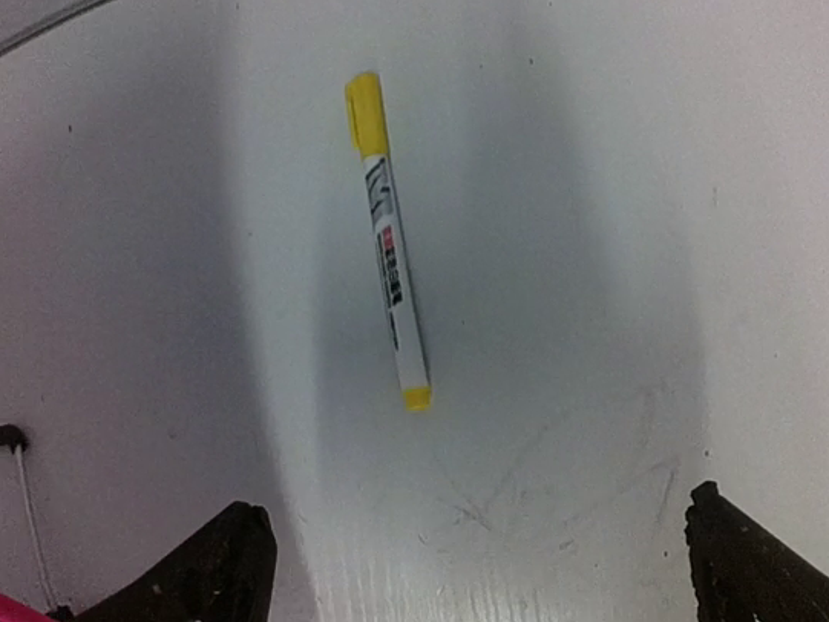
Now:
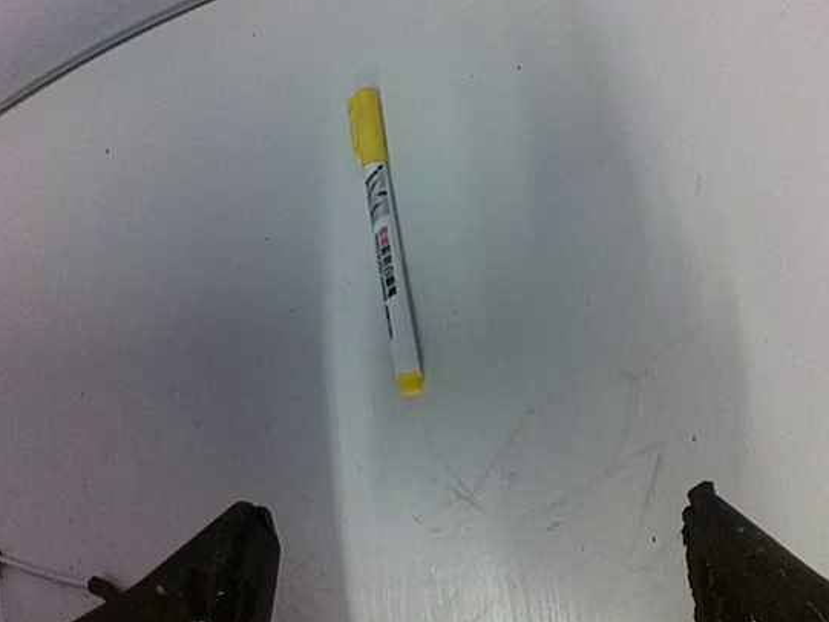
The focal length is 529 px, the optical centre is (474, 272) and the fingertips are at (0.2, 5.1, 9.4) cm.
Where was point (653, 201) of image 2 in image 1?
[667, 211]
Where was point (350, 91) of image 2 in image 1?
[347, 75]
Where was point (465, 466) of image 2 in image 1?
[473, 484]
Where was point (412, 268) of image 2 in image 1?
[417, 273]
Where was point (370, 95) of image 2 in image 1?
[369, 82]
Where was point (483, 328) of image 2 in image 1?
[494, 340]
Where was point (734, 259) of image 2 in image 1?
[747, 274]
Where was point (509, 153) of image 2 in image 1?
[519, 152]
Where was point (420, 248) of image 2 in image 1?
[425, 251]
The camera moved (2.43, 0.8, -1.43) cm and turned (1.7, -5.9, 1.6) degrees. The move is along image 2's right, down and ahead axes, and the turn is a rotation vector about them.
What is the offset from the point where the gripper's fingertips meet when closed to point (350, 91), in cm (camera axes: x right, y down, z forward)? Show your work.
In image 1: (347, 75)
Lens distortion: large, but it mostly cancels out here
Corrected for the turn = (347, 75) rotated by (-1.7, 5.9, -1.6) degrees = (399, 99)
Parallax in x = 399 − 350 = 49 px
Pixels from centre = 399 − 474 = -75 px
Depth = (focal length × move right − pixels from centre × move ahead) / parallax = (529 × 2.43 − (-75) × (-1.43)) / 49 = (1285.47 − 107.25) / 49 = 1178.22 / 49 = 24.0 cm
Right of the camera ≈ -6.0 cm
Down from the camera ≈ -8.8 cm
From the fingertips = (right, down, depth) − fingertips = (-6.0, -8.8, 24.0) − (0.2, 5.1, 9.4) = (-6.2, -13.9, 14.6) cm
Would closing now pinch that exact spot? no
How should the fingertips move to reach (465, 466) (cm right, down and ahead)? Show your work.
In image 1: (473, 484)
Lens distortion: small
Corrected for the turn = (473, 484) rotated by (-1.7, 5.9, -1.6) degrees = (534, 503)
Parallax in x = 534 − 465 = 69 px
Pixels from centre = 534 − 474 = 60 px
Depth = (focal length × move right − pixels from centre × move ahead) / parallax = (529 × 2.43 − 60 × (-1.43)) / 69 = (1285.47 − (-85.8)) / 69 = 1371.27 / 69 = 19.9 cm
Right of the camera ≈ -0.4 cm
Down from the camera ≈ 7.7 cm
From the fingertips = (right, down, depth) − fingertips = (-0.4, 7.7, 19.9) − (0.2, 5.1, 9.4) = (-0.6, 2.6, 10.5) cm
Would closing now pinch that exact spot? no
